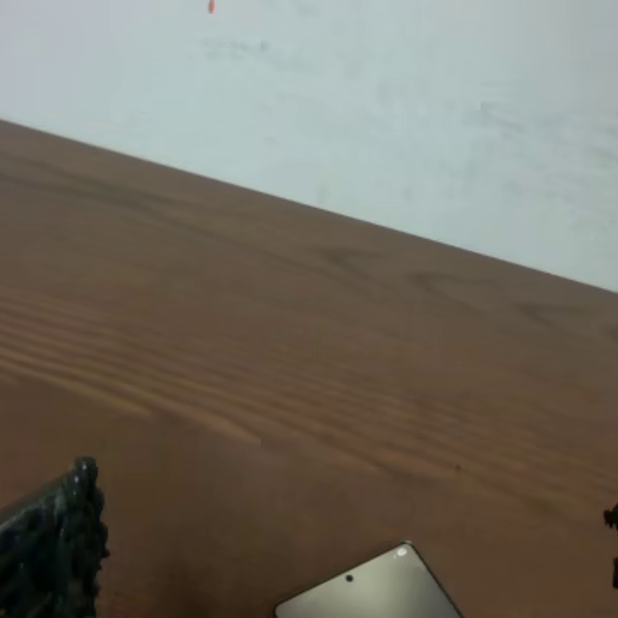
Current distance from fingertips to the phone at column 388, row 589? Use inches. Number only. -> 7
